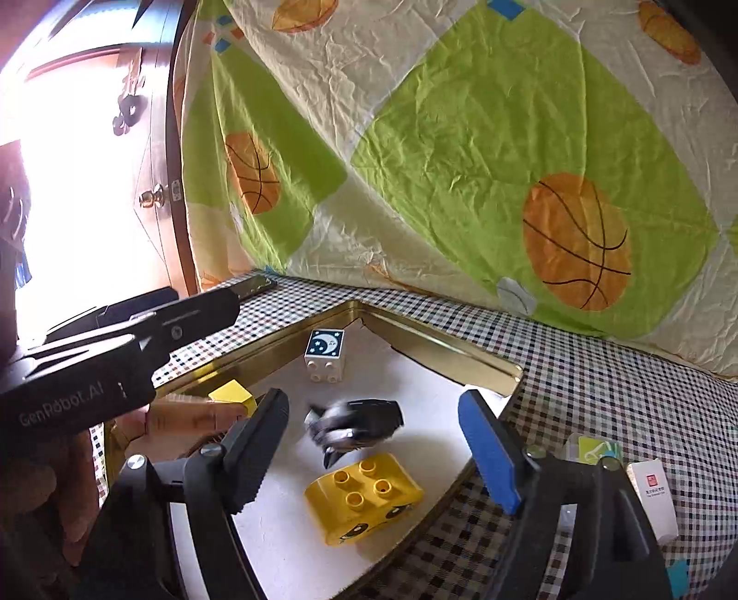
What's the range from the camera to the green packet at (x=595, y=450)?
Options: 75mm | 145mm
145mm

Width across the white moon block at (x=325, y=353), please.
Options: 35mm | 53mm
35mm

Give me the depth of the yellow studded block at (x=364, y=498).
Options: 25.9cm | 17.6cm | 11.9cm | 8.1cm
11.9cm

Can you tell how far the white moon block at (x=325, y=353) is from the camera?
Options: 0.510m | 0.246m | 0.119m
0.246m

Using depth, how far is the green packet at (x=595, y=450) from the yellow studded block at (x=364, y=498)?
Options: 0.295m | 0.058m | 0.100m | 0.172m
0.172m

